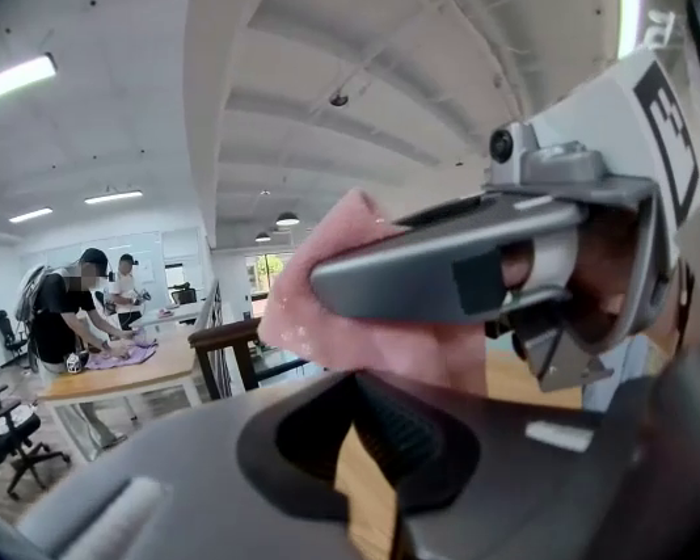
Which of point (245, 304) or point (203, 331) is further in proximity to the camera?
point (245, 304)

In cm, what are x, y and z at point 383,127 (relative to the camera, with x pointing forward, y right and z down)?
(378.1, 76.4, -343.9)

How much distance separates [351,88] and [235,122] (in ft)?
7.248

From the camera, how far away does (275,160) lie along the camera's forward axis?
14.009 ft

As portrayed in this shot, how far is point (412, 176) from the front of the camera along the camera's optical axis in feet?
21.482

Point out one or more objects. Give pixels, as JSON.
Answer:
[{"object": "cloth", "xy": [316, 311]}]

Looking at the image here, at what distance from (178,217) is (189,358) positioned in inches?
205.84

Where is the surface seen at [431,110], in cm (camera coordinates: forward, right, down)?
(284.7, 153.7, -314.0)

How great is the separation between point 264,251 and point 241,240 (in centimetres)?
96.5

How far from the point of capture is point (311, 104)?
2822 millimetres

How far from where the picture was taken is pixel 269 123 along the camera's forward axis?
3079 millimetres

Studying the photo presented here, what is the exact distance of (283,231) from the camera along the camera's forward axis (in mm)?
7472

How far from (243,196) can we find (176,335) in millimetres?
5443

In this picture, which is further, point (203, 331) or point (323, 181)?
point (323, 181)

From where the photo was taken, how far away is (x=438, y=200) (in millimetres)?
6237

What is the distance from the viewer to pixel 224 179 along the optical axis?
4.492 m

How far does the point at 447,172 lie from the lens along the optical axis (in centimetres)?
574.9

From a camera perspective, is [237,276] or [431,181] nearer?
[431,181]
